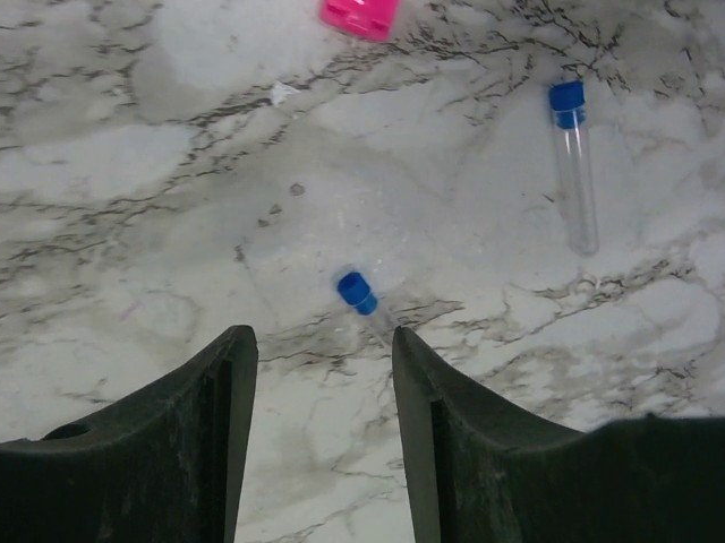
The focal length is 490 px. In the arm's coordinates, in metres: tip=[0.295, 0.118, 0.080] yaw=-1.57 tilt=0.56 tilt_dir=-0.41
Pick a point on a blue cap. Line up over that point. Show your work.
Blue cap: at (352, 285)
Going straight down, the gripper lands at: (290, 265)
Gap right in the image ≈ 0.026 m
Gap up in the image ≈ -0.009 m
Image right, in the arm's axes = (cos(yaw), sin(yaw)) = (cos(-1.57), sin(-1.57)) = (0.001, -1.000)
Image up, in the arm's axes = (-sin(yaw), cos(yaw)) = (1.000, 0.001)
Move = gap right * image right + gap up * image up = 0.026 * (0.001, -1.000) + (-0.009) * (1.000, 0.001) = (-0.009, -0.026) m
Goal = tip + move = (0.295, 0.118) + (-0.009, -0.026) = (0.286, 0.092) m
Distance to move = sqrt((-0.009)^2 + (-0.026)^2) = 0.028 m
Already lined up (within 0.02 m)? 0.028 >= 0.02, so no
